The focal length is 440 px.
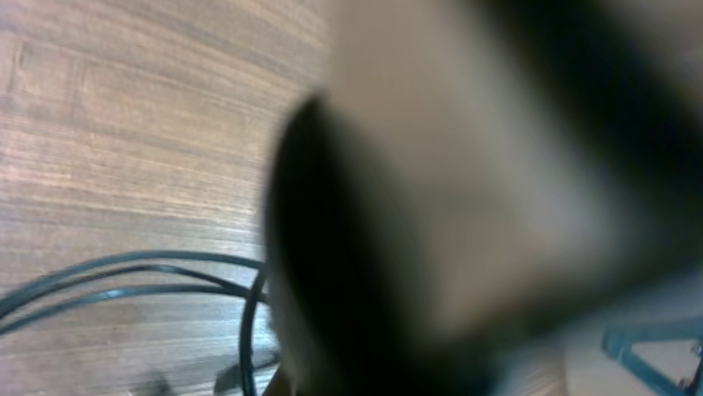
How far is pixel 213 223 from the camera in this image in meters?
0.355

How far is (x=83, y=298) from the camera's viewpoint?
0.276m

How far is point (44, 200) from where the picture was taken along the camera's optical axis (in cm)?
26.8

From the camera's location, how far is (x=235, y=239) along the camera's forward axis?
0.368 meters

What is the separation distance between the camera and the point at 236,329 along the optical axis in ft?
1.164

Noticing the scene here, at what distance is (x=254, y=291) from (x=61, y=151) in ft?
0.599

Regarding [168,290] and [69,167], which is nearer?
[69,167]

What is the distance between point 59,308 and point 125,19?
215 mm

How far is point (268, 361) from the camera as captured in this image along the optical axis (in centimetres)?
37.2

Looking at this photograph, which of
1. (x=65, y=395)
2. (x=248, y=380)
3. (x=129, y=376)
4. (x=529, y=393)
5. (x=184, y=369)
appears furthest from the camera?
(x=529, y=393)

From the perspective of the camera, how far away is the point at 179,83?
350 millimetres

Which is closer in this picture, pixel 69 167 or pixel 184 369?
pixel 69 167

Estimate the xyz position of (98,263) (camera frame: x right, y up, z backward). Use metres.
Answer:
(-0.172, -0.045, -0.286)

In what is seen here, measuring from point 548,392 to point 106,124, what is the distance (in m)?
0.833

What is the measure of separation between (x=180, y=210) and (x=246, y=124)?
10.4 centimetres

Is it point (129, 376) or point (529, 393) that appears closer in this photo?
point (129, 376)

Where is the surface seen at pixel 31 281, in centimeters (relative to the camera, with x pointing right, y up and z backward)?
(-19.7, -5.1, -25.6)

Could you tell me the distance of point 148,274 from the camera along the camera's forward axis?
12.17 inches

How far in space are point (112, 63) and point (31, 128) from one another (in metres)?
0.075

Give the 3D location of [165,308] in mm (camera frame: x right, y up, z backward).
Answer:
(-138, -81, -315)

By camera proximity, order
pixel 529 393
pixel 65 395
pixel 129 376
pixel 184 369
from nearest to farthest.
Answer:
pixel 65 395, pixel 129 376, pixel 184 369, pixel 529 393

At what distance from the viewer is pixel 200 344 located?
331 millimetres

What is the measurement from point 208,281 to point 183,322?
0.037 metres
